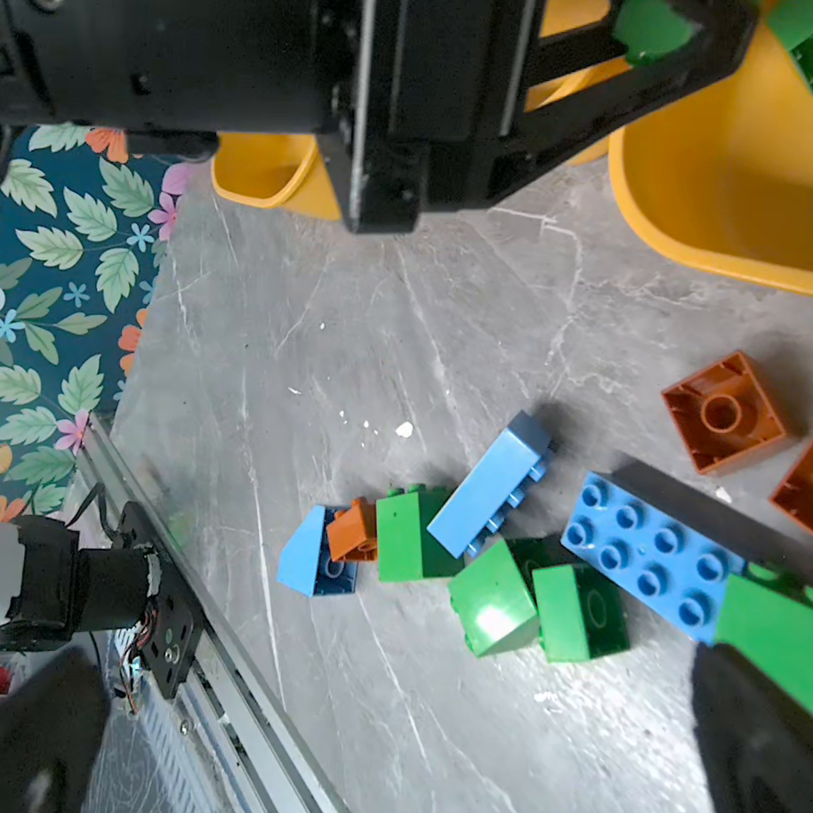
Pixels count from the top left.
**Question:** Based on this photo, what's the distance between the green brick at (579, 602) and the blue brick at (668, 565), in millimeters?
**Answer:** approximately 35 mm

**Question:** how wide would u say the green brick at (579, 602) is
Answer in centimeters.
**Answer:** approximately 3.5 cm

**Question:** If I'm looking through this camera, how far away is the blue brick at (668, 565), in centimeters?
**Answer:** approximately 21.8 cm

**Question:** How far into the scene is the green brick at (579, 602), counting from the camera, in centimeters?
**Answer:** approximately 22.7 cm

